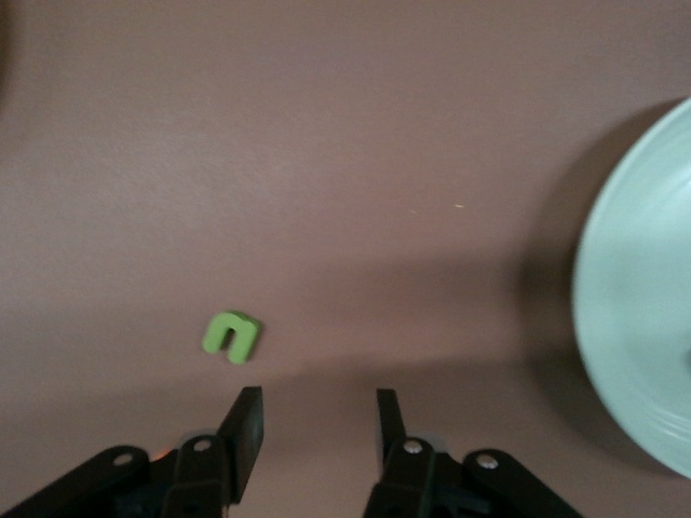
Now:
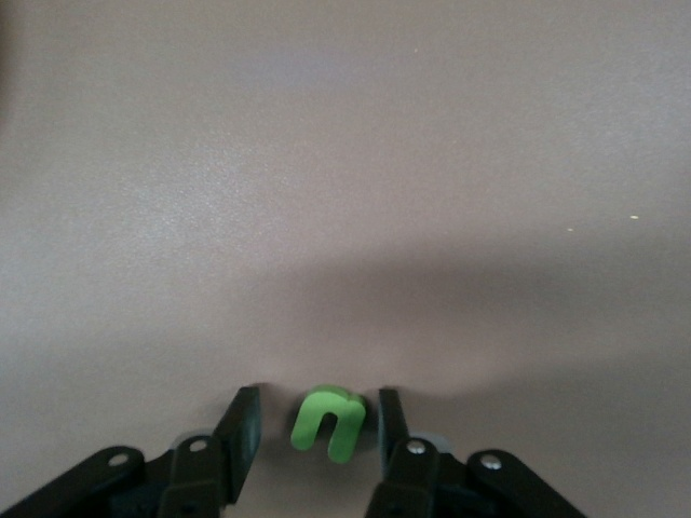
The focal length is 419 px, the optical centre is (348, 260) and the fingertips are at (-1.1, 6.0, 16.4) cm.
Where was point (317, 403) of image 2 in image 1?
[221, 321]
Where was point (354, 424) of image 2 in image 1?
[248, 337]
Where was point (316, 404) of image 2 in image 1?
[221, 321]
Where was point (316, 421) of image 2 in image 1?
[220, 334]
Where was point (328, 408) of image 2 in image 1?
[230, 324]
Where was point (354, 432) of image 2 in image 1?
[248, 341]
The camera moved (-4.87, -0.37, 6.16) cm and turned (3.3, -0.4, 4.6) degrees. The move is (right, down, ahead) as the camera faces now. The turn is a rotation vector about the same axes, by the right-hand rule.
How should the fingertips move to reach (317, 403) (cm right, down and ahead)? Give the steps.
In image 1: (221, 321)
Lens distortion: small
Without the rotation = (221, 321) rotated by (-3.3, 0.4, -4.6) degrees = (229, 356)
Shift in x = 229 - 317 = -88 px
Pixels from centre = 229 - 348 = -119 px
Depth = (focal length · move right - pixels from centre · move ahead) / shift = (419 · (-4.87) - (-119) · 6.16) / (-88) = (-2040.53 - (-733.04)) / (-88) = -1307.49 / (-88) = 14.9 cm
Right of the camera = (x - centre x) · depth / focal length = (317 - 348) · 14.9 / 419 = -1.1 cm
Down from the camera = (y - centre y) · depth / focal length = (403 - 260) · 14.9 / 419 = 5.1 cm
From the fingertips = (right, down, depth) - fingertips = (-1.1, 5.1, 14.9) - (-1.1, 6.0, 16.4) = (0.0, -0.9, -1.5) cm
Between the fingers? maybe
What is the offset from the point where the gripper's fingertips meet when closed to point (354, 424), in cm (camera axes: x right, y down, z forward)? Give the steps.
In image 1: (248, 337)
Lens distortion: small
Without the rotation = (248, 337) rotated by (-3.3, 0.4, -4.6) degrees = (257, 370)
Shift in x = 257 - 354 = -97 px
Pixels from centre = 257 - 348 = -91 px
Depth = (focal length · move right - pixels from centre · move ahead) / shift = (419 · (-4.87) - (-91) · 6.16) / (-97) = (-2040.53 - (-560.56)) / (-97) = -1479.97 / (-97) = 15.3 cm
Right of the camera = (x - centre x) · depth / focal length = (354 - 348) · 15.3 / 419 = 0.2 cm
Down from the camera = (y - centre y) · depth / focal length = (424 - 260) · 15.3 / 419 = 6.0 cm
From the fingertips = (right, down, depth) - fingertips = (0.2, 6.0, 15.3) - (-1.1, 6.0, 16.4) = (1.3, 0.0, -1.1) cm
Between the fingers? yes
